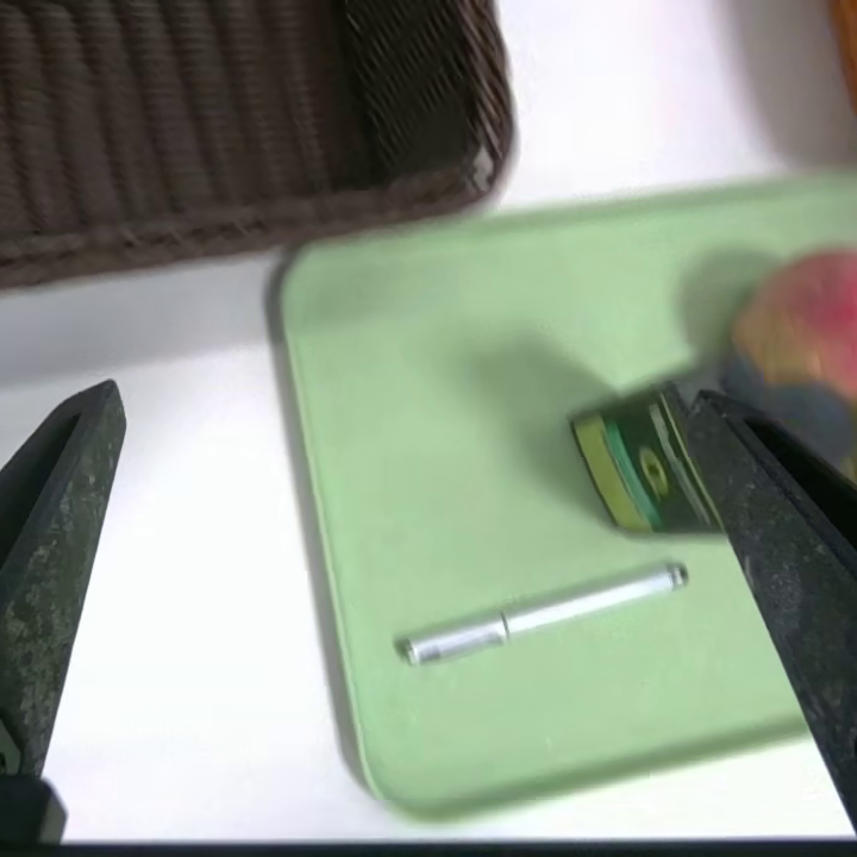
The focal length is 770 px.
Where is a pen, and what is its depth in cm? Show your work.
Pixel: (485, 632)
Edge pixels: (404, 656), (686, 572)
Apparent size = sqrt((686 - 404)^2 + (656 - 572)^2) = 294 px
Physical size ≈ 14.1 cm
Distance from the camera = focal length * physical size / apparent size = 770 * 14.1 / 294 = 36.9 cm
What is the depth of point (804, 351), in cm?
33.1
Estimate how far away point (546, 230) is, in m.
0.38
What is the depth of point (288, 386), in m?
0.36
